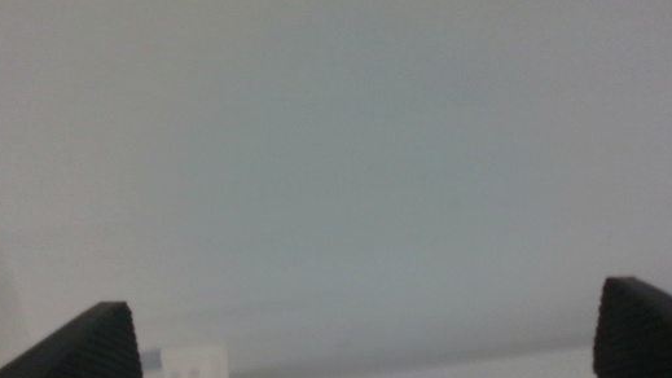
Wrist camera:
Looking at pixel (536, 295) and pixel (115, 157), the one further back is pixel (536, 295).
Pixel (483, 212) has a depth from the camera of 64.8 cm.
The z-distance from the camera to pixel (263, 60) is 56.6 cm.
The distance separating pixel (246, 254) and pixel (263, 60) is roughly 21.4 cm.
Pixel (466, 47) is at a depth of 57.4 cm.
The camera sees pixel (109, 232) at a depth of 62.0 cm.
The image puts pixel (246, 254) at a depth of 64.6 cm.
